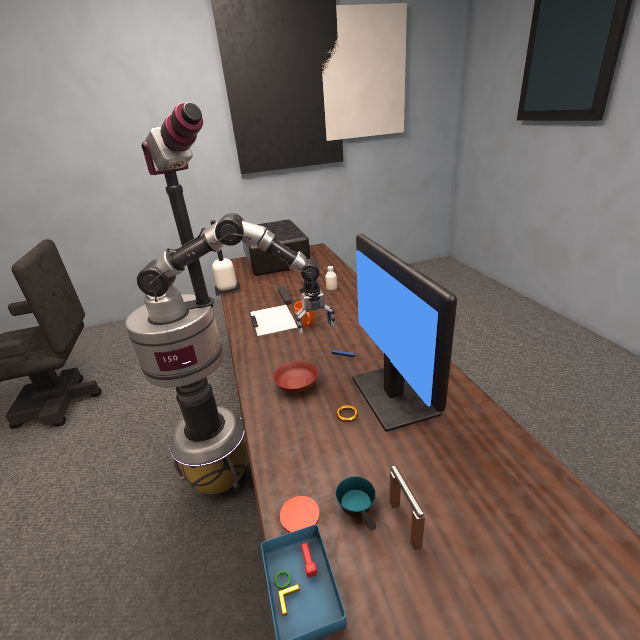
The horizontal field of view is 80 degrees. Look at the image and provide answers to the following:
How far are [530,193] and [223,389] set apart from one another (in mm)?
3061

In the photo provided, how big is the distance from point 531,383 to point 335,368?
164.4 cm

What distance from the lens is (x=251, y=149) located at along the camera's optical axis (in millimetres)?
3458

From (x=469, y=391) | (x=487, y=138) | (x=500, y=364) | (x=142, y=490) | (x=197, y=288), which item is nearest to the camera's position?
(x=469, y=391)

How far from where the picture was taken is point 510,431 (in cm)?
125.7

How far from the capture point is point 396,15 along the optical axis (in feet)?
10.878

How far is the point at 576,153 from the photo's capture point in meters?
2.837

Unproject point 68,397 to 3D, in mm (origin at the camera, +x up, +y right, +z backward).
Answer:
(-553, -1794, -2706)

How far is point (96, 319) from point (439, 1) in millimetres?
4401

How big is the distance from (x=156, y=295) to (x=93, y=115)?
256.9 cm

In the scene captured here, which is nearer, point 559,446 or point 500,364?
point 559,446

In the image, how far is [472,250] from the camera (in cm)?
423.9

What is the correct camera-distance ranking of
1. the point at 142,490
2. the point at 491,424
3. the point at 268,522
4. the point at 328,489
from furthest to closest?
the point at 142,490 → the point at 491,424 → the point at 328,489 → the point at 268,522

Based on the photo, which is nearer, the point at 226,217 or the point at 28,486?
the point at 226,217

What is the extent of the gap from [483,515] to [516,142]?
3.387 m

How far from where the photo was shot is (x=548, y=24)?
9.060ft

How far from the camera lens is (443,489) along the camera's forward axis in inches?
42.97

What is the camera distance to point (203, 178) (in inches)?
138.19

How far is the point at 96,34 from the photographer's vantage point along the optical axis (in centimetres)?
285.9

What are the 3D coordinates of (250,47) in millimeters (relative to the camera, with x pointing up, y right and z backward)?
(2238, -571, -3116)

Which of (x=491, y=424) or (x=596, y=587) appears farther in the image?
(x=491, y=424)

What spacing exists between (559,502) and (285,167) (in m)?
3.380

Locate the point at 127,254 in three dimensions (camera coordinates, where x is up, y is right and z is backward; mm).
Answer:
(624, -1834, -3614)
